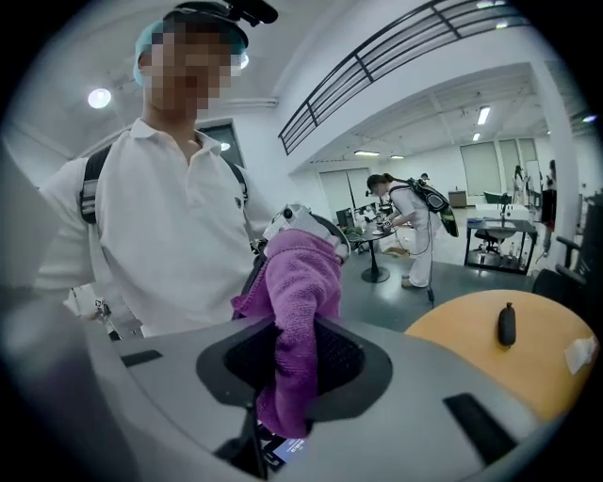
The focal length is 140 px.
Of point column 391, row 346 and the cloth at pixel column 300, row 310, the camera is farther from the cloth at pixel column 300, row 310.
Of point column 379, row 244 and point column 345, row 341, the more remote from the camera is point column 379, row 244.
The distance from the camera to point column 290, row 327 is 83mm.
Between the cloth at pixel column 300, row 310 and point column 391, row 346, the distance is 58mm.
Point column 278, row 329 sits 87mm from the camera.
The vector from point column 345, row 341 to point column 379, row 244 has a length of 3282mm.
